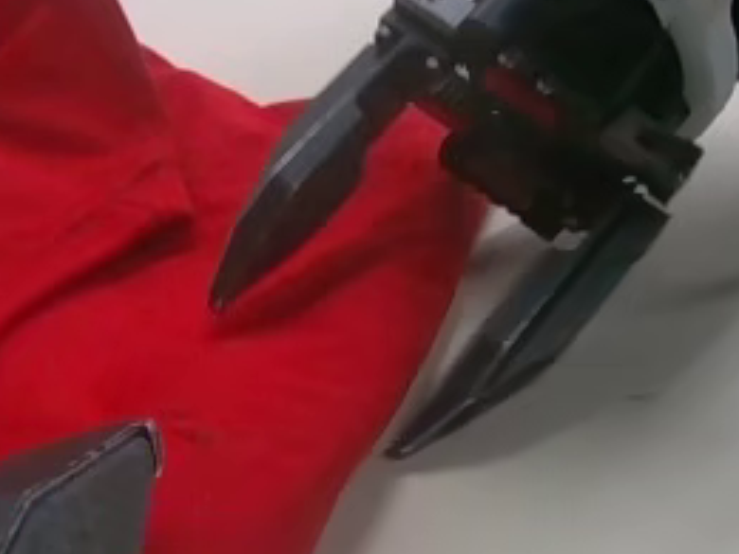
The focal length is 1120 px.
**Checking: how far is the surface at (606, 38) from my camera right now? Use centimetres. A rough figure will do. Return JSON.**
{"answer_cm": 22}

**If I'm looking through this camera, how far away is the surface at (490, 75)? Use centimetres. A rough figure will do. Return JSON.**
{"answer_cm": 23}

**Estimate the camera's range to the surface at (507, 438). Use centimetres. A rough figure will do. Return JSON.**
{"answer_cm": 23}

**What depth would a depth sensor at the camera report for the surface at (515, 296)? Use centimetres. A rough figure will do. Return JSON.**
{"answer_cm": 24}

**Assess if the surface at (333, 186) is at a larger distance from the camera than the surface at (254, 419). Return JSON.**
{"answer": true}

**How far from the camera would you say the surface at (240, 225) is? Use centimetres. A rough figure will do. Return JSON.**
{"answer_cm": 25}

